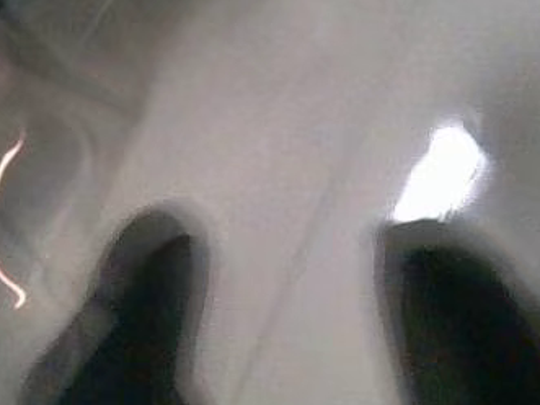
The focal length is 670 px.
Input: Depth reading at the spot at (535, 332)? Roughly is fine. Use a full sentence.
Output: The depth of the spot at (535, 332) is 8 cm.
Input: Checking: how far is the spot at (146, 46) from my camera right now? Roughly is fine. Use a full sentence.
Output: The camera sees the spot at (146, 46) at a depth of 84 cm.
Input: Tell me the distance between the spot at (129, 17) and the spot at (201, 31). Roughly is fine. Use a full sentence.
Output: The distance separating the spot at (129, 17) and the spot at (201, 31) is roughly 10 cm.
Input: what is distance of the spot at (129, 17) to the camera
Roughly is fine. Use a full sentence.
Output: The picture puts the spot at (129, 17) at a depth of 84 cm.
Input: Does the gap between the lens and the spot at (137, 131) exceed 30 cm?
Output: Yep
